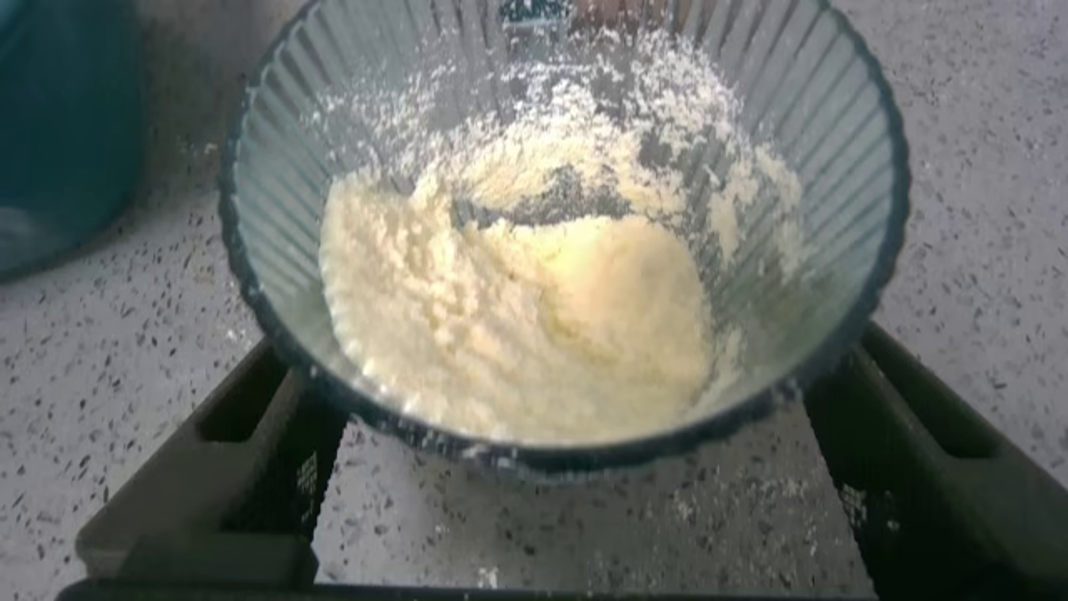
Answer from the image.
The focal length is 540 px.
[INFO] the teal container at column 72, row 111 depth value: 6.0 inches.
